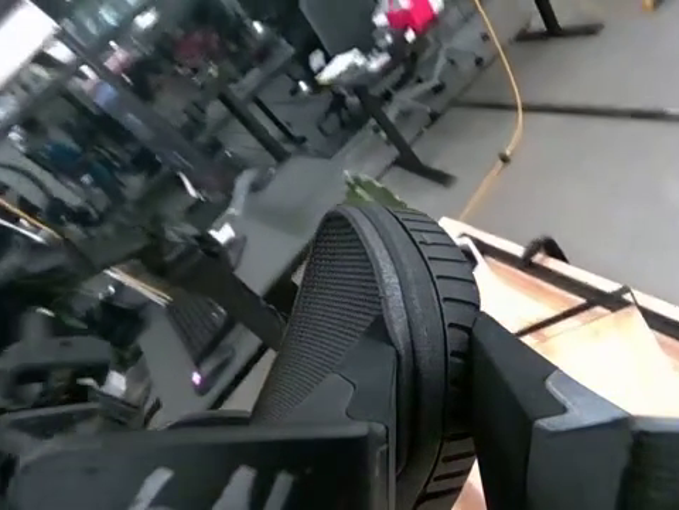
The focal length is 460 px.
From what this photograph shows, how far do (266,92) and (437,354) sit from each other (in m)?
4.646

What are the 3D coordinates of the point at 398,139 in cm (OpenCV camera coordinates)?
(38.2, -73.6, 289.8)

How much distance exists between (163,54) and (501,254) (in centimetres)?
353.5

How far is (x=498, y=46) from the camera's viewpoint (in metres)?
3.319

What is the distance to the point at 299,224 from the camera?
1.181m

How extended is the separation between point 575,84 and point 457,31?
1.664 meters

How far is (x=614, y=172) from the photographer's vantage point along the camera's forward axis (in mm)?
1881

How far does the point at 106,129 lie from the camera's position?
3527 mm

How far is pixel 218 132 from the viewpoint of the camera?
3.876 m

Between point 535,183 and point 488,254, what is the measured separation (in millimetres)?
1507

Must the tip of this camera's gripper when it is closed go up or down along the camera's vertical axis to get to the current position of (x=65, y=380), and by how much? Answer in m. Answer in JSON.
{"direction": "down", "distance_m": 0.068}

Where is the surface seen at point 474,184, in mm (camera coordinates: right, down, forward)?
(759, -392, 2491)

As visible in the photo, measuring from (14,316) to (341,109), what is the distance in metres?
4.372

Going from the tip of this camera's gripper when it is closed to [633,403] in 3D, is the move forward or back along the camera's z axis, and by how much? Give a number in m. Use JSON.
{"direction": "forward", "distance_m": 0.302}

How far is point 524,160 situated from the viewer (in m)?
2.342

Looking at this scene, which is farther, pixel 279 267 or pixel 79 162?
pixel 79 162

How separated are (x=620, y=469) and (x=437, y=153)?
10.121 ft

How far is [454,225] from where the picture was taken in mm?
987

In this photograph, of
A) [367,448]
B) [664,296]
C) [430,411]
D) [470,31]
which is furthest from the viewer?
[470,31]

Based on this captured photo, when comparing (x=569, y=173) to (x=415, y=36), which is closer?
(x=569, y=173)

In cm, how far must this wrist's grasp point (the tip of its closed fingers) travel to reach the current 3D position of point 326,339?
4.5

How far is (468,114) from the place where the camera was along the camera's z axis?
10.005 feet

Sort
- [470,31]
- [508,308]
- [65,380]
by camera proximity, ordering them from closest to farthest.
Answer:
1. [65,380]
2. [508,308]
3. [470,31]

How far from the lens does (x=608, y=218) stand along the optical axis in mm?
1741

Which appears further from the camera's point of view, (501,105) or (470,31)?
(470,31)

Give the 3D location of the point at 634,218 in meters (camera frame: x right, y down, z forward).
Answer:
(1.151, -0.142, 1.662)

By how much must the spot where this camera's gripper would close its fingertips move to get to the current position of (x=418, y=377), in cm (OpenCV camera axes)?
(-0.8, 0.5, -2.2)
